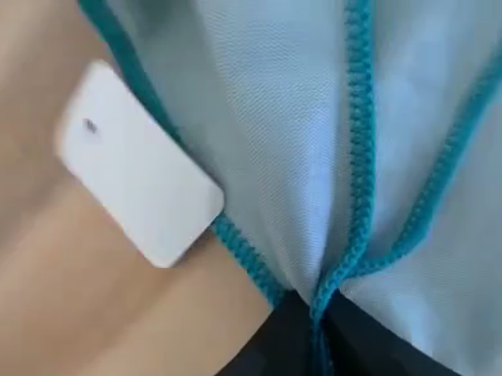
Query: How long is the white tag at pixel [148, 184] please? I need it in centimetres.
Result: 5.2
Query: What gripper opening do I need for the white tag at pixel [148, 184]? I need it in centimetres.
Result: 2.8
